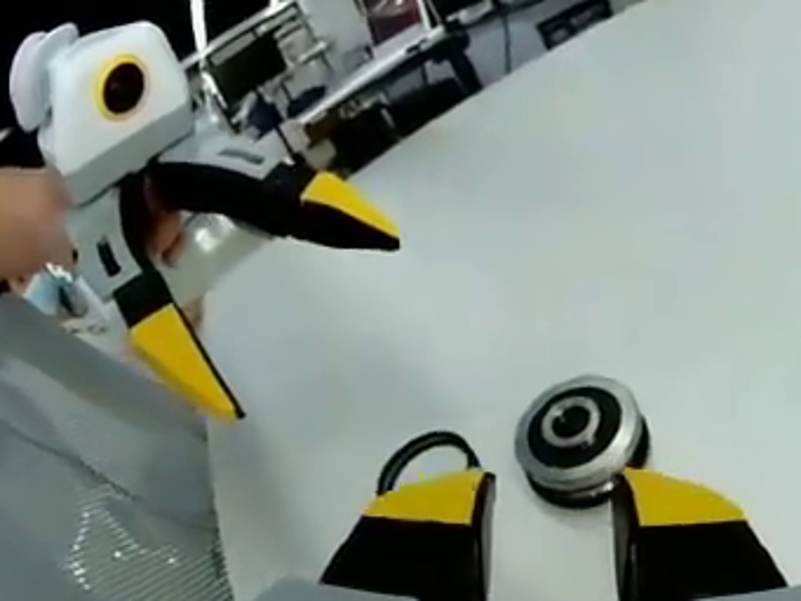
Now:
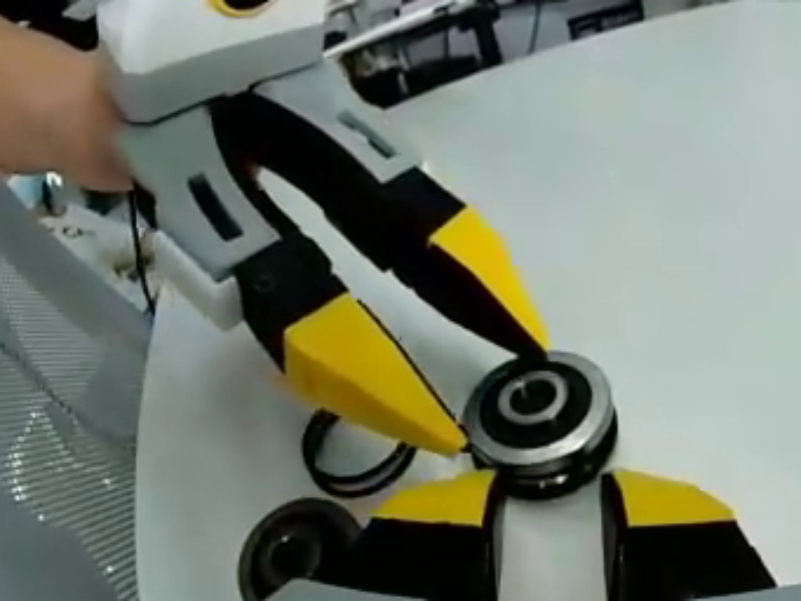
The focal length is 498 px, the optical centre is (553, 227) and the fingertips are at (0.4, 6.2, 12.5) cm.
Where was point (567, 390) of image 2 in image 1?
[599, 412]
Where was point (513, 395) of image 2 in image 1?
[553, 422]
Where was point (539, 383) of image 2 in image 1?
[574, 409]
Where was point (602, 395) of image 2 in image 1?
[630, 410]
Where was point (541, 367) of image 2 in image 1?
[574, 393]
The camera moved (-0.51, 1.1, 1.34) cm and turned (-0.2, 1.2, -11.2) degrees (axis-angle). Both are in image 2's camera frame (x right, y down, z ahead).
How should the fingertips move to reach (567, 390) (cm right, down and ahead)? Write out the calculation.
Same point in image 1: (599, 412)
Lens distortion: small
With the camera's turn undone = (599, 412) rotated by (0.2, -1.2, 11.2) degrees = (552, 414)
Disparity in y = 414 - 390 = 24 px
Pixels from centre = 414 - 227 = 187 px
Depth = (focal length * move down - pixels from centre * move ahead) / disparity = (498 * 1.1 - 187 * 1.34) / 24 = (547.8 - 250.58) / 24 = 297.22 / 24 = 12.4 cm
Right of the camera ≈ 0.4 cm
Down from the camera ≈ 4.2 cm
From the fingertips = (right, down, depth) - fingertips = (0.4, 4.2, 12.4) - (0.4, 6.2, 12.5) = (0.0, -2.0, -0.1) cm
Would the fingertips close on that exact spot? no
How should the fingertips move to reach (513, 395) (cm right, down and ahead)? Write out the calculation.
Same point in image 1: (553, 422)
Lens distortion: too large to triangulate
Estimated depth ≈ 13.4 cm
Right of the camera ≈ -1.1 cm
Down from the camera ≈ 4.7 cm
From the fingertips = (right, down, depth) - fingertips = (-1.1, 4.7, 13.4) - (0.4, 6.2, 12.5) = (-1.5, -1.5, 0.9) cm
Would the fingertips close on that exact spot? maybe
